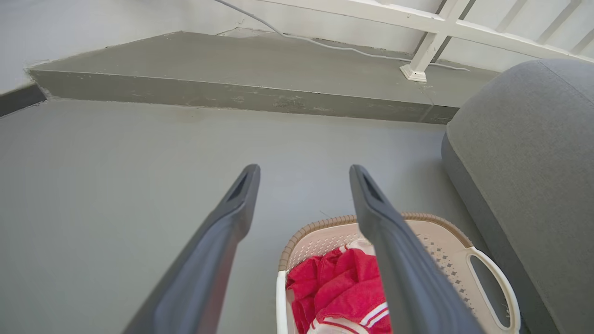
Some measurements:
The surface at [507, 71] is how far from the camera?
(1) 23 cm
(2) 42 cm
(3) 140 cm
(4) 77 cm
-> 2
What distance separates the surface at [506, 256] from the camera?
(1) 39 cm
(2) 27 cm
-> 1
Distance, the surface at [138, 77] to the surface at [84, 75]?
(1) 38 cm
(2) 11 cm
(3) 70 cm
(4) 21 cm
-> 2
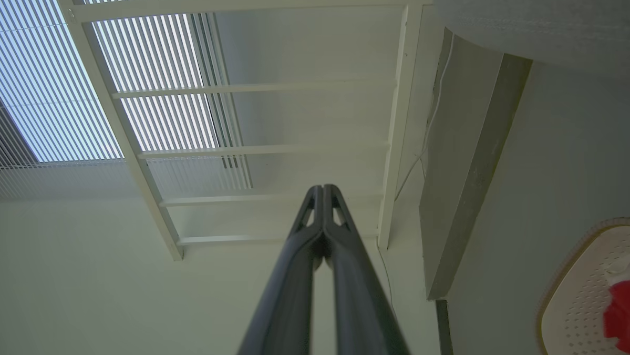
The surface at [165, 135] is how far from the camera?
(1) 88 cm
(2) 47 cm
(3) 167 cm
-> 1
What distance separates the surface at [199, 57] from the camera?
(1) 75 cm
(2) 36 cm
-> 1
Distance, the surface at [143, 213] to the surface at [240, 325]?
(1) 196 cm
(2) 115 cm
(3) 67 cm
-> 3
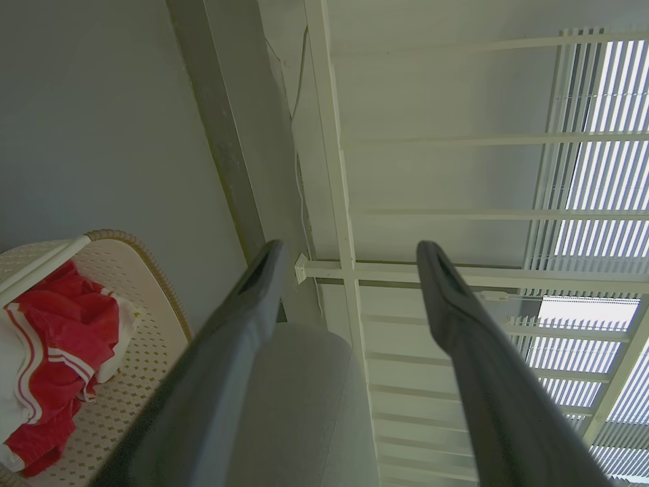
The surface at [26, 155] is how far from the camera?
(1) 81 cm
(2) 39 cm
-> 2
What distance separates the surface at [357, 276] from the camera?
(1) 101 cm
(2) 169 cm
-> 1
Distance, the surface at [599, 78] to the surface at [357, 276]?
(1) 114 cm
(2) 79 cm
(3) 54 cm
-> 2
